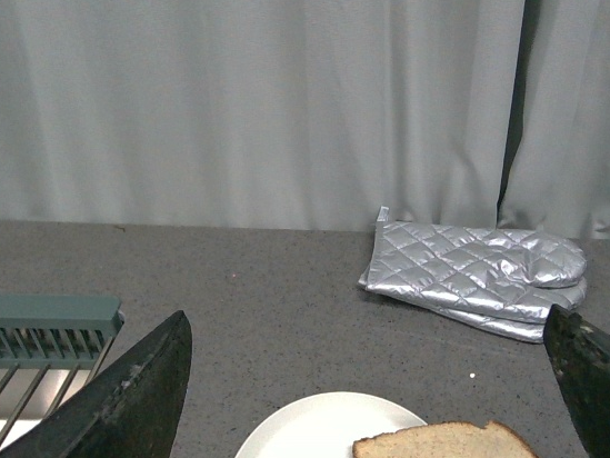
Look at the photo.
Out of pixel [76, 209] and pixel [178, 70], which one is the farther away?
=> Pixel [76, 209]
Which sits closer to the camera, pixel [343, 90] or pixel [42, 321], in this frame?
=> Pixel [42, 321]
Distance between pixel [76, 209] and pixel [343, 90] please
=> 42.0cm
